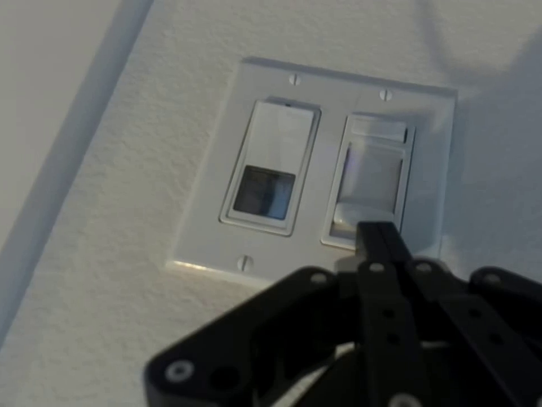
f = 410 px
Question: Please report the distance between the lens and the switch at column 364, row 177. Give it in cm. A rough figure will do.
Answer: 18 cm or so.

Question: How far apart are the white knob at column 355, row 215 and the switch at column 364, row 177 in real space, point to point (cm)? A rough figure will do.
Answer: Roughly 2 cm.

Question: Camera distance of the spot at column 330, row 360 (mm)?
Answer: Roughly 120 mm.

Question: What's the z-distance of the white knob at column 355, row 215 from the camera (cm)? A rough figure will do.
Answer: 18 cm.

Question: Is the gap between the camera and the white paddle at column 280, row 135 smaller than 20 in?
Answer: Yes.

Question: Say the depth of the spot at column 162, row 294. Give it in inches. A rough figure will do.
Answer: It's 7 in away.

